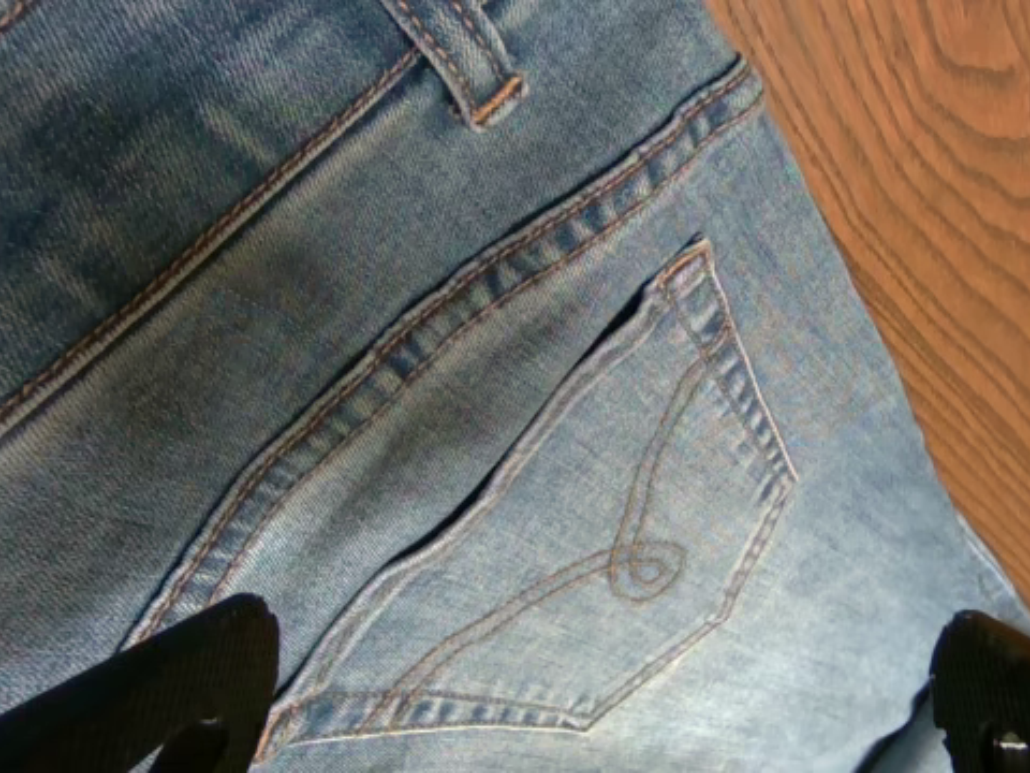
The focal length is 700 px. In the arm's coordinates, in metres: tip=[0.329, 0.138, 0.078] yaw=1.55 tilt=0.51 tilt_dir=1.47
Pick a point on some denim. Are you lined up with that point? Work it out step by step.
Denim: at (404, 355)
Where the gripper would land: (425, 383)
Offset right in the image ~ -0.004 m
Offset up in the image ~ 0.008 m
Image right, in the arm's axes = (cos(yaw), sin(yaw)) = (cos(1.55), sin(1.55)) = (0.021, 1.000)
Image up, in the arm's axes = (-sin(yaw), cos(yaw)) = (-1.000, 0.021)
Move = offset right * image right + offset up * image up = -0.004 * (0.021, 1.000) + 0.008 * (-1.000, 0.021) = (-0.008, -0.004) m
New position = tip + move = (0.329, 0.138) + (-0.008, -0.004) = (0.321, 0.134) m
Length of the move = sqrt((-0.008)**2 + (-0.004)**2) = 0.009 m
Lined up (within 0.02 m)? 0.009 < 0.02, so yes
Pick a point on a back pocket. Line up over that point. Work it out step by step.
Back pocket: at (509, 632)
Where the gripper would land: (425, 383)
Offset right in the image ~ 0.014 m
Offset up in the image ~ -0.083 m
Image right, in the arm's axes = (cos(yaw), sin(yaw)) = (cos(1.55), sin(1.55)) = (0.021, 1.000)
Image up, in the arm's axes = (-sin(yaw), cos(yaw)) = (-1.000, 0.021)
Move = offset right * image right + offset up * image up = 0.014 * (0.021, 1.000) + (-0.083) * (-1.000, 0.021) = (0.083, 0.012) m
New position = tip + move = (0.329, 0.138) + (0.083, 0.012) = (0.412, 0.150) m
Length of the move = sqrt(0.083**2 + 0.012**2) = 0.084 m
Already lined up (within 0.02 m)? 0.084 >= 0.02, so no
